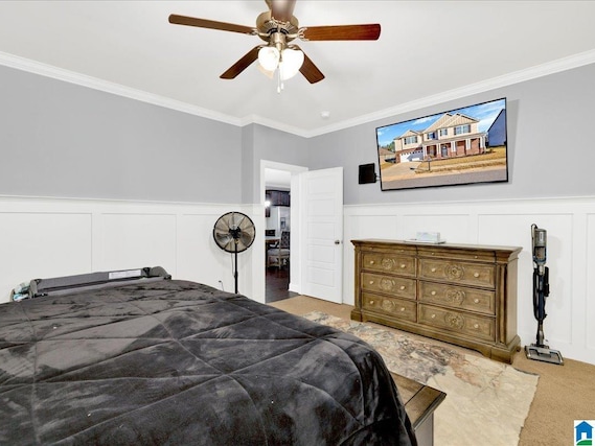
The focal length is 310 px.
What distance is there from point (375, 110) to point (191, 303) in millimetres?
3392

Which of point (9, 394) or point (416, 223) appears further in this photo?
point (416, 223)

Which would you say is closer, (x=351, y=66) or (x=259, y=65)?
(x=259, y=65)

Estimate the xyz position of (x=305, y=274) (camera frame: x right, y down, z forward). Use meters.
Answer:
(0.14, 0.82, 4.88)

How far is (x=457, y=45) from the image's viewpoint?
8.09ft

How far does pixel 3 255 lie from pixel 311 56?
10.4ft

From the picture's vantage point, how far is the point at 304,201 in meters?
4.87

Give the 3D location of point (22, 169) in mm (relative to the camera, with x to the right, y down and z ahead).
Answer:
(-2461, -478, 2810)

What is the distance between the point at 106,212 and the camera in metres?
3.23

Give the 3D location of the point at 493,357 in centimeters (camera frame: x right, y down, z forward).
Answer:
(169, 117, 259)

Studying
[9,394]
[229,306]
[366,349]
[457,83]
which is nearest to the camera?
[9,394]

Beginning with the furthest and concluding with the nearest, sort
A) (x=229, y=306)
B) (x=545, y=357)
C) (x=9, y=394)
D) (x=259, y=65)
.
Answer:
(x=545, y=357) > (x=259, y=65) > (x=229, y=306) > (x=9, y=394)

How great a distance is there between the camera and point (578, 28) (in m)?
2.21

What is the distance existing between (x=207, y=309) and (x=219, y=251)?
2.71 meters

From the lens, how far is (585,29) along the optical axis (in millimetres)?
2222

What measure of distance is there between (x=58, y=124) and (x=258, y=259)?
2.60 m

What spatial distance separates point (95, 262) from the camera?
315 centimetres

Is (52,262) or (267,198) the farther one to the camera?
(267,198)

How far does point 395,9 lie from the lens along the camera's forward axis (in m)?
2.07

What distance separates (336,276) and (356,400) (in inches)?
137

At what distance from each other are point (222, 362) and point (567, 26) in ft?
10.4

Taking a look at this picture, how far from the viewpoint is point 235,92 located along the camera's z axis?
3.41 meters

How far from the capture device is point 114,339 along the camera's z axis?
1094 millimetres
